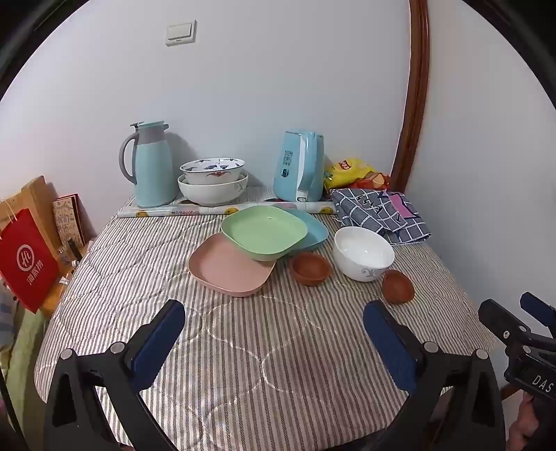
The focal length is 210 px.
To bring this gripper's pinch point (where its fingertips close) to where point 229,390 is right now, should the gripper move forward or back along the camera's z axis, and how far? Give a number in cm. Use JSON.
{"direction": "forward", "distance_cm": 7.5}

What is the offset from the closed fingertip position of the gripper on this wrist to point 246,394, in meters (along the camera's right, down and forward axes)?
(-0.033, 0.147, 0.072)

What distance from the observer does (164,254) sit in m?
0.386

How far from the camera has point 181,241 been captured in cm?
42.3

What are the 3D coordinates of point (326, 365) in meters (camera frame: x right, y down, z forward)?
(0.067, 0.163, 0.241)

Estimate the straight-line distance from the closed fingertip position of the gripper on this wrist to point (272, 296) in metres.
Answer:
0.209

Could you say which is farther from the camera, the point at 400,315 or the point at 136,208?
the point at 136,208

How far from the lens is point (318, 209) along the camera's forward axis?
0.545 metres

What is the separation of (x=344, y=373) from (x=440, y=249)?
0.583 metres

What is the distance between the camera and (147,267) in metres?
0.352

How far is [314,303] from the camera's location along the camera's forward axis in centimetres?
32.4

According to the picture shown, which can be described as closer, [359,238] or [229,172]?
[359,238]

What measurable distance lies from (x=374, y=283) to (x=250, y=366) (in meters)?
0.267

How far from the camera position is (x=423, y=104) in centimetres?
50.9

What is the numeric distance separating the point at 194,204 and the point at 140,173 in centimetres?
17.9

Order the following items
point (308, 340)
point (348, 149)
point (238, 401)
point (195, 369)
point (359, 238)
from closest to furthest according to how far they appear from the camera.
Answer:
point (238, 401) < point (195, 369) < point (308, 340) < point (359, 238) < point (348, 149)

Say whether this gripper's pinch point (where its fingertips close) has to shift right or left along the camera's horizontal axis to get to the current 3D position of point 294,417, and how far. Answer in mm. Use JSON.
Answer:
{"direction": "right", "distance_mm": 23}

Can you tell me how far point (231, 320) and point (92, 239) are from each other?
0.811m

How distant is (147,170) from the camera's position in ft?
1.519

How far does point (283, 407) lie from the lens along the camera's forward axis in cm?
19.3

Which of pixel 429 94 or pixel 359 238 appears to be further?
pixel 429 94

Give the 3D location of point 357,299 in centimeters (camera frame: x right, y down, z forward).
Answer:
(14.2, 10.0, 33.8)

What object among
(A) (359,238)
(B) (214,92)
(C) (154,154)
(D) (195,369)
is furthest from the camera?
(B) (214,92)

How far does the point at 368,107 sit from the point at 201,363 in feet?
2.692

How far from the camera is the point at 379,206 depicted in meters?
0.528

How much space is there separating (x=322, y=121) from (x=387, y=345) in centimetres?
67.9

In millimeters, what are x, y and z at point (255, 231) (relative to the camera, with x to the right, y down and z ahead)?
(-37, -19, 412)
